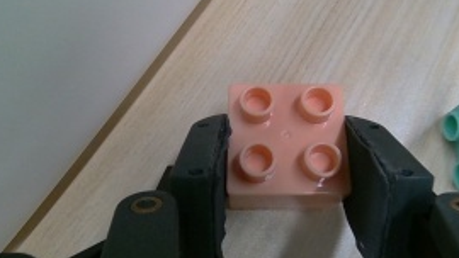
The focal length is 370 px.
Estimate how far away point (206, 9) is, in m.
0.14
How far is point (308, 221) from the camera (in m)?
0.11
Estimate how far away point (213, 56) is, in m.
0.13
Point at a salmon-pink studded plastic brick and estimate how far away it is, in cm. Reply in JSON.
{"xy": [286, 148], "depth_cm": 8.5}
